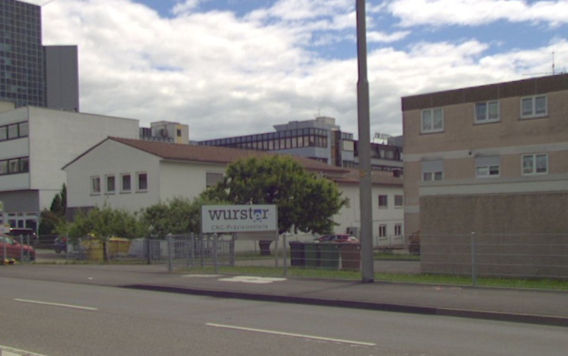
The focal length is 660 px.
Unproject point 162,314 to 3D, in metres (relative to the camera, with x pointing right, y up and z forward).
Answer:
(-2.15, -2.34, 11.29)

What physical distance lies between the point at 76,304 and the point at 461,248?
1174 cm

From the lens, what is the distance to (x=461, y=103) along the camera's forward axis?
123ft

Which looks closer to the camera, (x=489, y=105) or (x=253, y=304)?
(x=253, y=304)

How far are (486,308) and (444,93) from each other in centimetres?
2813

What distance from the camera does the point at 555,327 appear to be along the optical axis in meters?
9.92

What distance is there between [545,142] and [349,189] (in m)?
29.0

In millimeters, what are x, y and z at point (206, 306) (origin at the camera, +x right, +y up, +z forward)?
(-1569, -2506, 12939)

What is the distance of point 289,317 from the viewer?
1117cm

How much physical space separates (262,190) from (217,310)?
89.8 ft

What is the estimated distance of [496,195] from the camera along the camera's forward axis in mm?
19402

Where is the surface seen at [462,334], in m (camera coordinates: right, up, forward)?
(2.43, -2.09, 9.15)

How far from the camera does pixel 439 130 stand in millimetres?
38161

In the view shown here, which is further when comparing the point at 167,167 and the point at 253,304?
the point at 167,167

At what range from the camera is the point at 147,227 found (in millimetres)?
36433

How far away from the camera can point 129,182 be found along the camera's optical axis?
50.0 metres

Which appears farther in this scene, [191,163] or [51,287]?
[191,163]

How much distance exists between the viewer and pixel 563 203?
60.3ft

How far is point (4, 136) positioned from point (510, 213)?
204 ft

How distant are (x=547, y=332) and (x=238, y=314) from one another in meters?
5.01

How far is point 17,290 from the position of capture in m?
16.9

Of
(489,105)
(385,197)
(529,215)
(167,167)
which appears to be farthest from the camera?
(385,197)

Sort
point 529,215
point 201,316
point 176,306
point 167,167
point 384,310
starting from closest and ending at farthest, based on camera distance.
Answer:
point 201,316
point 384,310
point 176,306
point 529,215
point 167,167
